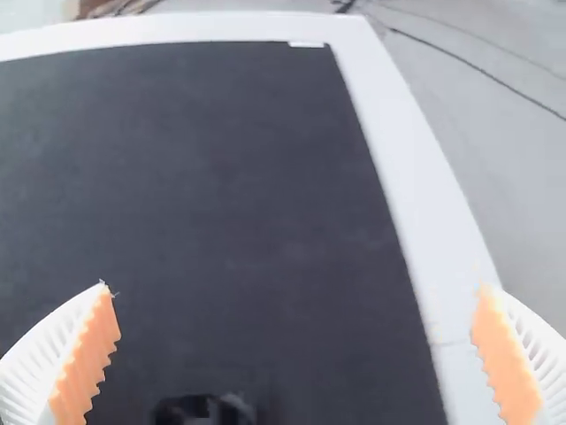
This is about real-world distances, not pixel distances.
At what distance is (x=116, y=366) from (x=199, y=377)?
84mm

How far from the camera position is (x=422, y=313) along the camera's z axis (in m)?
0.527

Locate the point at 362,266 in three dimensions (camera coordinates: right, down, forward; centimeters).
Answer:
(8.2, 5.0, 55.1)

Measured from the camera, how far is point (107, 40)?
880 millimetres

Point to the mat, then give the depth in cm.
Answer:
(354, 222), 59.6 cm

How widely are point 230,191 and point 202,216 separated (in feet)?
0.177

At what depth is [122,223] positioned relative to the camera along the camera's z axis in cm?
55.1

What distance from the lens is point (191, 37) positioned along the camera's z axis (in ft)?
2.953

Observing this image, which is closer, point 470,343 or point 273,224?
point 470,343

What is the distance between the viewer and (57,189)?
576mm

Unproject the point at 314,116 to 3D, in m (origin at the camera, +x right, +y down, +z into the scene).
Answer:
(0.038, -0.164, 0.738)

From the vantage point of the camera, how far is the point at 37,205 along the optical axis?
55.2 centimetres

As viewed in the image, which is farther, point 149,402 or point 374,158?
point 374,158

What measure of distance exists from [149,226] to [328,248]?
0.212 meters

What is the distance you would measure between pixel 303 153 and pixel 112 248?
295mm

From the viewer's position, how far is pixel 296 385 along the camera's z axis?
445mm

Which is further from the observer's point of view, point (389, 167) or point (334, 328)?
point (389, 167)

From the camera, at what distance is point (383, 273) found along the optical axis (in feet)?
1.801

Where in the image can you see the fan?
[204,413]
